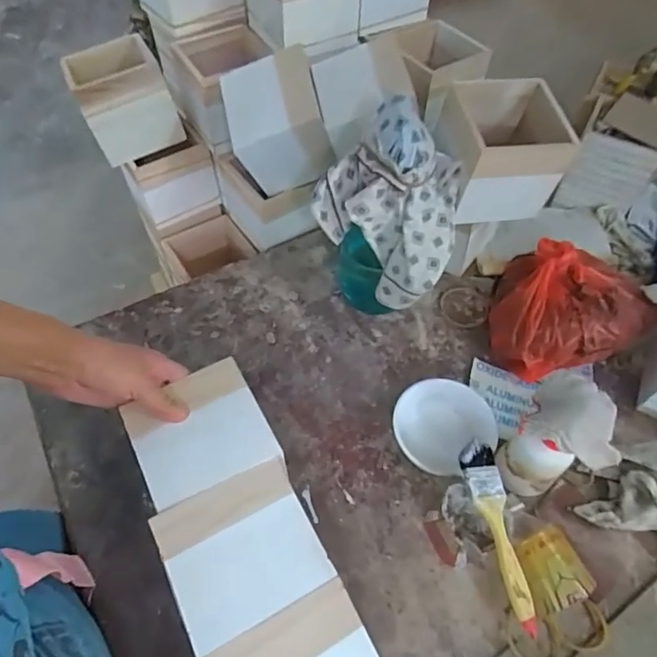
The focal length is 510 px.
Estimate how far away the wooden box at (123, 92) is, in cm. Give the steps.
Opposite edges: (101, 43), (147, 155)
Real size across the line of sight ≈ 18.0 cm
Size in pixels = √((147 − 101)² + (155 − 43)²) = 121 px
Distance = focal length × real size ÷ size in pixels = 510 × 18.0 ÷ 121 = 75.9 cm
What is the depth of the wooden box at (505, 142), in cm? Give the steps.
Opposite edges: (505, 78), (505, 220)
Real size across the line of sight ≈ 17.6 cm
Size in pixels = 220 − 78 = 142 px
Distance = focal length × real size ÷ size in pixels = 510 × 17.6 ÷ 142 = 63.2 cm
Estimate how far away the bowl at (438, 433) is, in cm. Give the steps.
Opposite edges: (392, 427), (497, 427)
Real size across the line of sight ≈ 12.3 cm
Size in pixels = 497 − 392 = 105 px
Distance = focal length × real size ÷ size in pixels = 510 × 12.3 ÷ 105 = 59.7 cm
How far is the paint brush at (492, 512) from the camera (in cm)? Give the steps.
Opposite edges: (471, 441), (533, 636)
Real size across the line of sight ≈ 19.1 cm
Size in pixels = √((533 − 471)² + (636 − 441)²) = 205 px
Distance = focal length × real size ÷ size in pixels = 510 × 19.1 ÷ 205 = 47.5 cm
